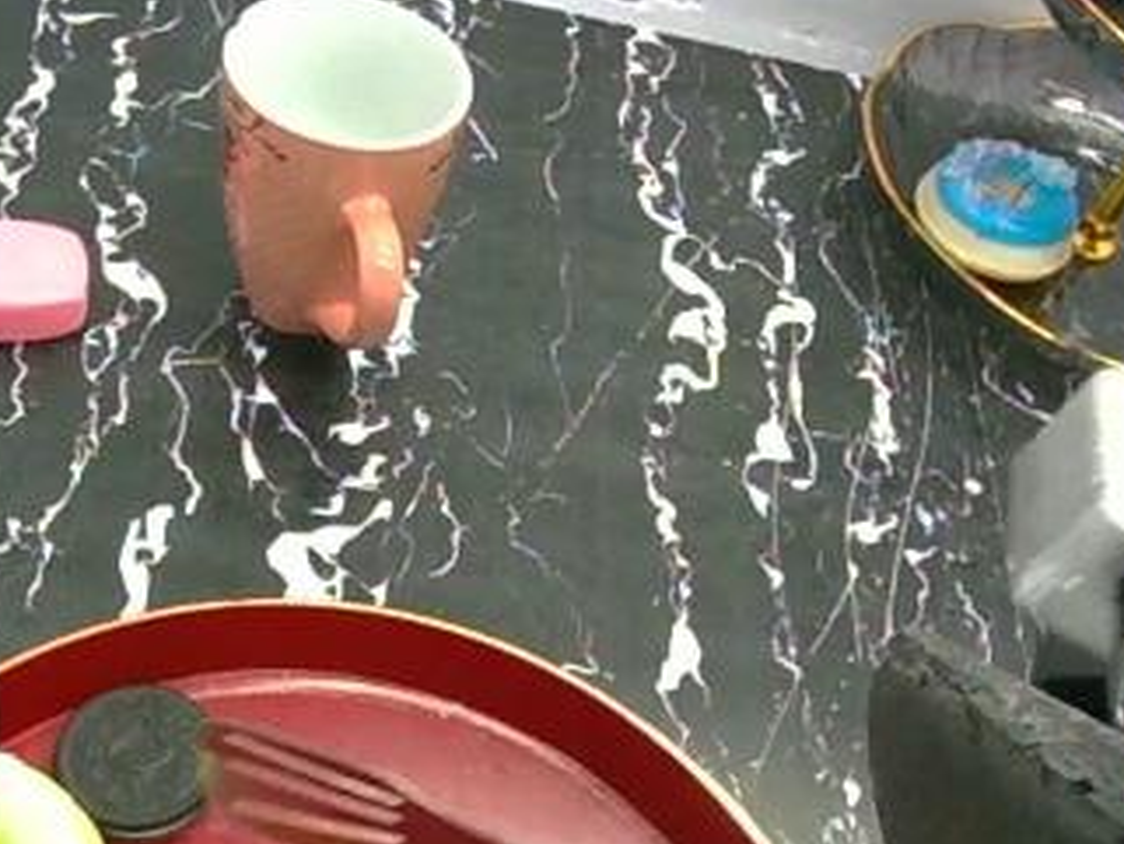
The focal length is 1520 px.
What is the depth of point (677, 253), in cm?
62.6
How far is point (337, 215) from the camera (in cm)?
49.0
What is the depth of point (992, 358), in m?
0.623
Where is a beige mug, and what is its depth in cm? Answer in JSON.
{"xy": [348, 82], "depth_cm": 49.7}
